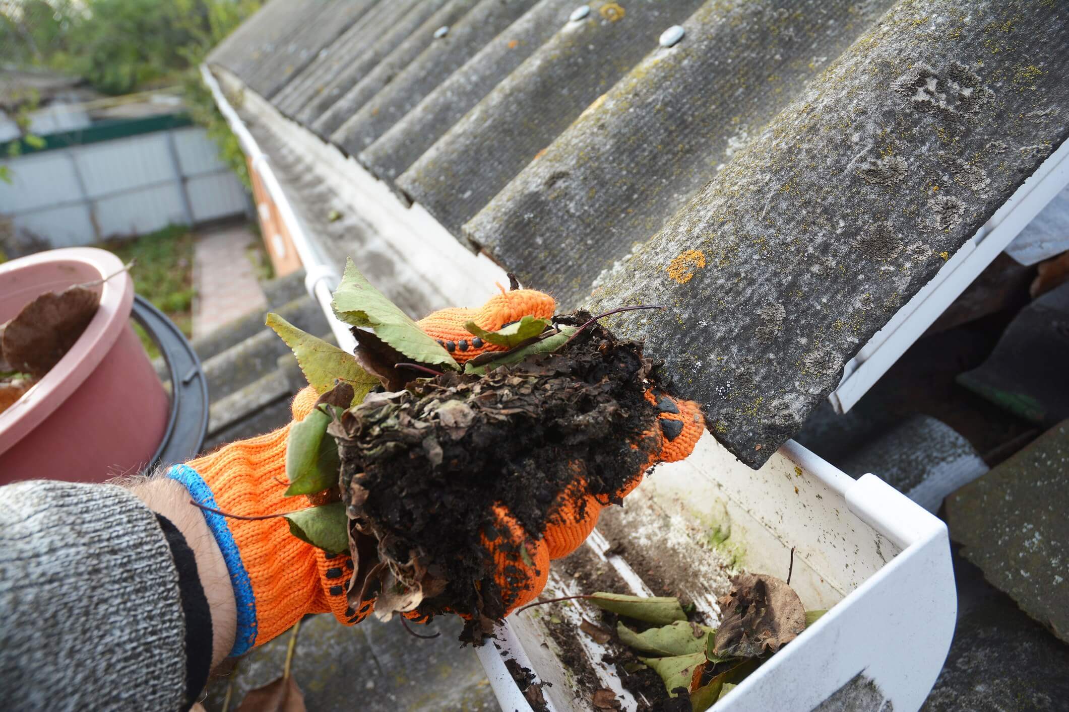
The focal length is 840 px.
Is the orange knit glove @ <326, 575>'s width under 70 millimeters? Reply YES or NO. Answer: NO
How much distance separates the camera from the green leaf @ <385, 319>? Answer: 357 millimeters
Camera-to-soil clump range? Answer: 324 millimeters
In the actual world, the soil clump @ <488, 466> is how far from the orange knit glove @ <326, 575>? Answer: 92 millimeters
